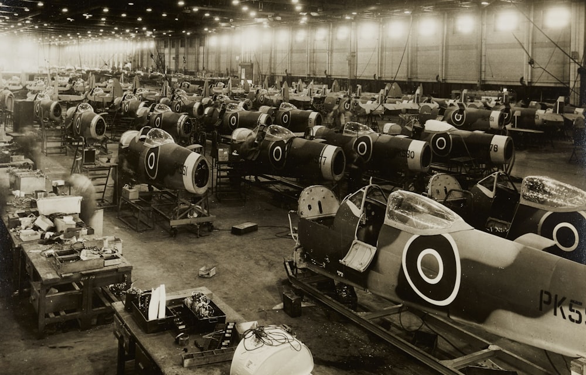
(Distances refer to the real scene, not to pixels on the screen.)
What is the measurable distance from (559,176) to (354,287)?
1319 cm

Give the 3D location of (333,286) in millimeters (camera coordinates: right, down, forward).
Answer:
(594, 1460, 7609)

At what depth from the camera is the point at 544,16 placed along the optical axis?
2952 cm

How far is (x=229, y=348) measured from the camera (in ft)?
13.7

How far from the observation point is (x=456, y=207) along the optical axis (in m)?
8.99

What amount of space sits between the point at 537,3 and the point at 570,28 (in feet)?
8.45

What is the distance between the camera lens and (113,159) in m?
17.6

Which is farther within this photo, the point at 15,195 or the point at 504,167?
the point at 504,167

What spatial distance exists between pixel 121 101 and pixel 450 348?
2197cm

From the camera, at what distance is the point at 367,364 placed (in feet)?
19.2

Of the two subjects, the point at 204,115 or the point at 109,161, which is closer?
the point at 109,161

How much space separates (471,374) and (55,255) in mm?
5079

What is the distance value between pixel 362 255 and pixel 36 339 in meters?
4.05

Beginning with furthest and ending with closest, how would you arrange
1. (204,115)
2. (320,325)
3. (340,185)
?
1. (204,115)
2. (340,185)
3. (320,325)

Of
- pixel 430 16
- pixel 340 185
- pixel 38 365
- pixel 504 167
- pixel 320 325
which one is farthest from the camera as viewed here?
pixel 430 16

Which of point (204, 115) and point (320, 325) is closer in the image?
point (320, 325)

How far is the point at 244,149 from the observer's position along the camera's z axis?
45.0 feet

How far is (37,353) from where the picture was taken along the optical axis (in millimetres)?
5805

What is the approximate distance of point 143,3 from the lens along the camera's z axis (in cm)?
3191

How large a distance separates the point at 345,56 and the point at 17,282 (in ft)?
127

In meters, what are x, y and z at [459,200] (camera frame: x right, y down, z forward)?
(2.96, 0.22, 9.12)

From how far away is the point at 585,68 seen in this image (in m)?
26.3

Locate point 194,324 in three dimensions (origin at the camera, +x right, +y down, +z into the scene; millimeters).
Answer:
(-892, 1249, 4676)
